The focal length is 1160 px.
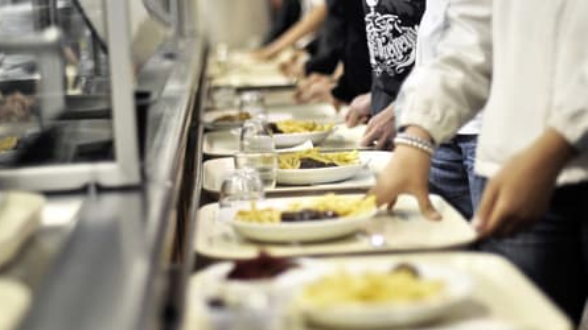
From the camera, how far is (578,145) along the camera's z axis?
1.91 meters

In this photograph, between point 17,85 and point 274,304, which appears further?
point 17,85

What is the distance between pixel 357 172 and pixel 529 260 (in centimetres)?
80

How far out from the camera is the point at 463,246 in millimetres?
2045

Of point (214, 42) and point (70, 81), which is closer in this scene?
point (70, 81)

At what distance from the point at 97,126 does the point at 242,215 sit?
306 mm

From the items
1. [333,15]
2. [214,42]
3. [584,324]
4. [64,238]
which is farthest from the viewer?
[214,42]

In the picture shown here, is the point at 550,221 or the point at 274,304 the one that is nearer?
the point at 274,304

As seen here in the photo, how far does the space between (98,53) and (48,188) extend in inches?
10.3

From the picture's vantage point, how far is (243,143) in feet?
10.1

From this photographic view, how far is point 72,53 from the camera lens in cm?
211

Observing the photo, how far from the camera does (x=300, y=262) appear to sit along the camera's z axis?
5.74ft

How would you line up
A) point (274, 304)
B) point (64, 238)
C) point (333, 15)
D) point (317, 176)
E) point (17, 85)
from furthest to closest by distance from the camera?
point (333, 15), point (317, 176), point (17, 85), point (64, 238), point (274, 304)

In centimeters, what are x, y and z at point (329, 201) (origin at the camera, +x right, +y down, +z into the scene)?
(7, 7, 225)

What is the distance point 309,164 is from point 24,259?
1.31m

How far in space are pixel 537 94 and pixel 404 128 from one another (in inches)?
12.3

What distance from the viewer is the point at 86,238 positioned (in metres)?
1.67

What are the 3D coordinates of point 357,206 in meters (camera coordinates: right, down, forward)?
(0.12, 0.08, 2.16)

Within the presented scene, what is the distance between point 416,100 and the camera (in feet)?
7.41

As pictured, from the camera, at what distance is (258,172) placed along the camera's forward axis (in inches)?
104

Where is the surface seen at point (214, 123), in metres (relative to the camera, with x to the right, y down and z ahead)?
(-0.27, -0.14, 3.94)

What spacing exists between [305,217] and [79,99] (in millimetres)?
463

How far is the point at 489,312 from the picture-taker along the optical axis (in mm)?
1555
